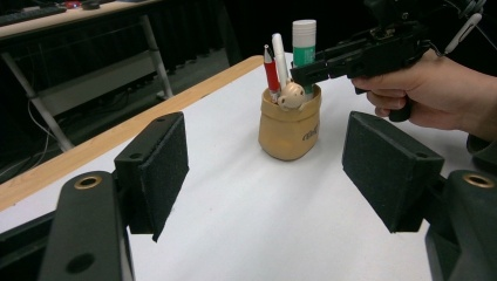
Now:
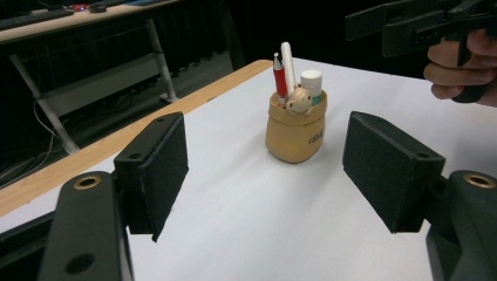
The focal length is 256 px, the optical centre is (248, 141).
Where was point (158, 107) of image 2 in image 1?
[153, 105]
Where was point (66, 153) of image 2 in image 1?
[62, 153]
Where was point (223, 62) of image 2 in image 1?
[220, 59]
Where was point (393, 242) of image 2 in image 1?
[391, 242]
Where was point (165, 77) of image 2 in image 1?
[161, 75]
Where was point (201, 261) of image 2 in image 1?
[191, 263]
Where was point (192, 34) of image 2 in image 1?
[188, 31]
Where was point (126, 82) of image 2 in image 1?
[121, 80]
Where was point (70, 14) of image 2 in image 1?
[63, 11]
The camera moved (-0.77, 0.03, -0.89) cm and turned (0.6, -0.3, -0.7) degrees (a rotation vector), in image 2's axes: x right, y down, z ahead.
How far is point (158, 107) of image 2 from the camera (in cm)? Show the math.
Same point in image 1: (153, 105)
Lens distortion: small
Without the rotation = (153, 105) rotated by (-0.6, 0.3, 0.7) degrees = (155, 107)
Parallax in x = 155 - 158 = -3 px, too small to triangulate
Depth ≈ 197.1 cm
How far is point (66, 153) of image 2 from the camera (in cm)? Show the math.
Same point in image 1: (62, 153)
Lens distortion: small
Without the rotation = (62, 153) rotated by (-0.6, 0.3, 0.7) degrees = (64, 153)
Parallax in x = 64 - 66 = -2 px, too small to triangulate
Depth ≈ 161.0 cm
